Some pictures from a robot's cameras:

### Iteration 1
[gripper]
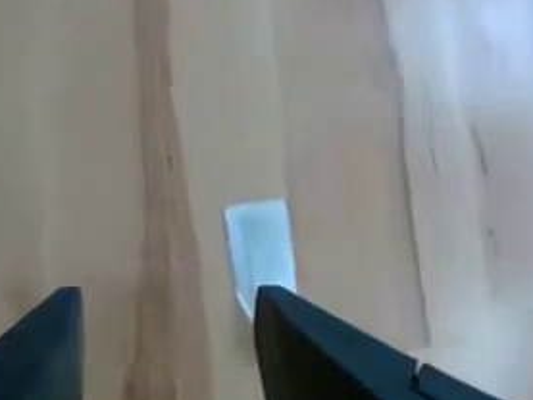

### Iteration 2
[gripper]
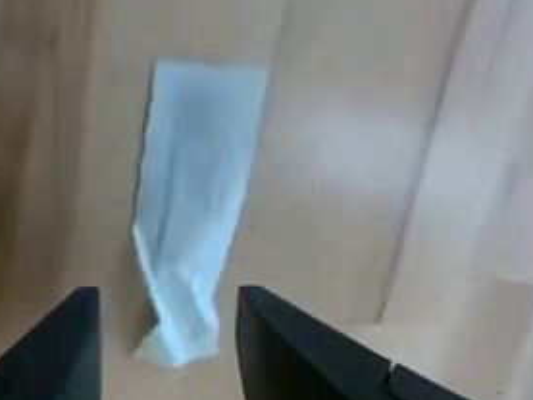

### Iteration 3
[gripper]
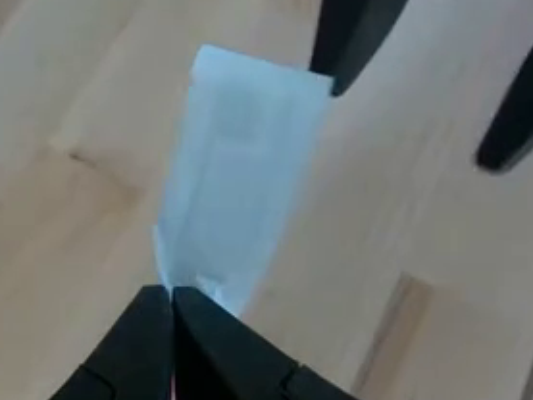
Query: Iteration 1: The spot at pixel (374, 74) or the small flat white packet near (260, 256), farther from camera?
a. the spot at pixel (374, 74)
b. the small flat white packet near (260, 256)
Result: a
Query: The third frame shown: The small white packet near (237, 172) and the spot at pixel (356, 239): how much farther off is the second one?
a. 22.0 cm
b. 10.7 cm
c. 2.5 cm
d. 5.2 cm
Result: b
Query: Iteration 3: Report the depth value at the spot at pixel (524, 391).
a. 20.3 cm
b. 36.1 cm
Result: a
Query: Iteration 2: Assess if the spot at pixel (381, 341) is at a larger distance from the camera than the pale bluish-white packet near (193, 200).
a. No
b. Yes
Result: b
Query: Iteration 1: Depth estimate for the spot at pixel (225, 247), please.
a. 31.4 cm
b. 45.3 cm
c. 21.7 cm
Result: c
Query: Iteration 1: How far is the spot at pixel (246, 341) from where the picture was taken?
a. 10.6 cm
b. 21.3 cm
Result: b
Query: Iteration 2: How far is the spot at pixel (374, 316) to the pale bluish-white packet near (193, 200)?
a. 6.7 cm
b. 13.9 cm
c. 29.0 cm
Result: a
